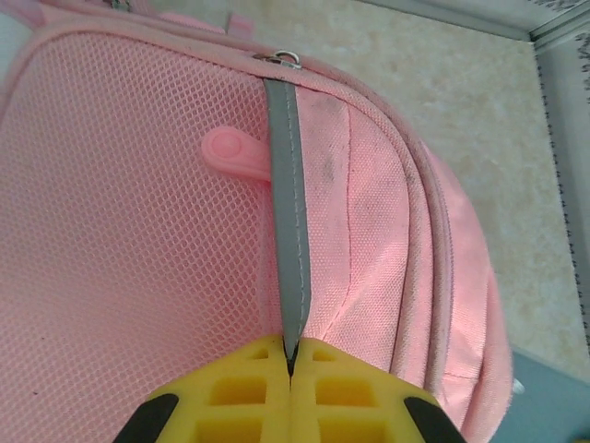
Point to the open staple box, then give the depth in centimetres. I don't see the open staple box anywhere in the frame.
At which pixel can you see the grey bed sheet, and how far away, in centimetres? The camera can't see the grey bed sheet from here.
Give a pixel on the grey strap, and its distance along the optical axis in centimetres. (290,212), 10.2 centimeters
